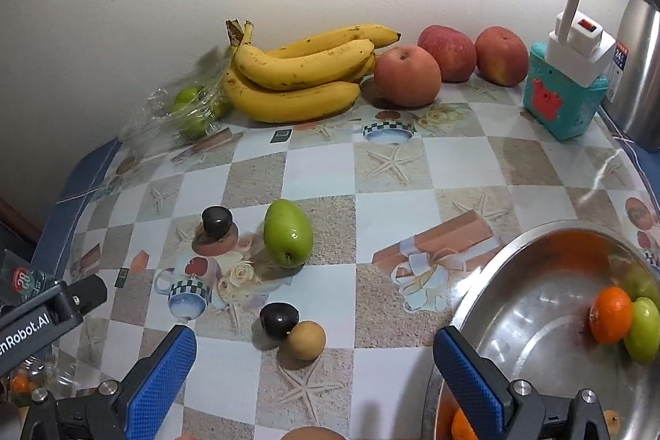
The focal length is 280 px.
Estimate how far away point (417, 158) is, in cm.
22.9
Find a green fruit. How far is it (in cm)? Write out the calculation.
Pixel: (287, 228)
Edge pixels: (288, 200), (288, 267)
Apparent size = 267 - 200 = 67 px
Physical size: about 5.0 cm
Distance from the camera = focal length * physical size / apparent size = 280 * 5.0 / 67 = 20.9 cm
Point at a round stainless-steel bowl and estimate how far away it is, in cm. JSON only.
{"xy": [524, 311], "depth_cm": 15.0}
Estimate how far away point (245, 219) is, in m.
0.25
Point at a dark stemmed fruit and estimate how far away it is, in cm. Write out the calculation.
Pixel: (279, 317)
Edge pixels: (266, 333), (289, 303)
Apparent size = sqrt((289 - 266)^2 + (333 - 303)^2) = 38 px
Physical size: about 2.5 cm
Distance from the camera = focal length * physical size / apparent size = 280 * 2.5 / 38 = 18.4 cm
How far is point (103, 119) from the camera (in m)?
0.45
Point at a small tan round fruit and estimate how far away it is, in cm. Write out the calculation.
Pixel: (307, 338)
Edge pixels: (291, 330), (322, 351)
Apparent size = sqrt((322 - 291)^2 + (351 - 330)^2) = 37 px
Physical size: about 2.3 cm
Distance from the camera = focal length * physical size / apparent size = 280 * 2.3 / 37 = 17.4 cm
